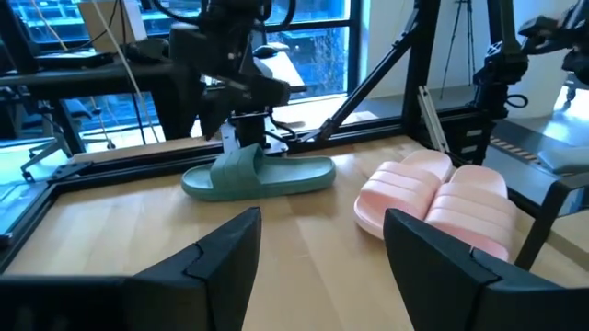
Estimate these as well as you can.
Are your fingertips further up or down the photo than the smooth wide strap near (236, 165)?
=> The fingertips are further down in the photo.
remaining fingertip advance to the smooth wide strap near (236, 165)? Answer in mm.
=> Ignoring sideways offset, the smooth wide strap near (236, 165) is ahead of the fingertips along the tool axis by 359 millimetres.
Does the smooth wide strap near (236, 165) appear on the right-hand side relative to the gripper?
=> No.
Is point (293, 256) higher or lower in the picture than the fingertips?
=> Point (293, 256) is lower in the picture.
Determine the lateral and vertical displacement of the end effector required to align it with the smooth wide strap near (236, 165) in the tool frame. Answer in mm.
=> The sideways and vertical offset from the gripper's axis to the smooth wide strap near (236, 165) is 111 millimetres to the left and 105 millimetres down.
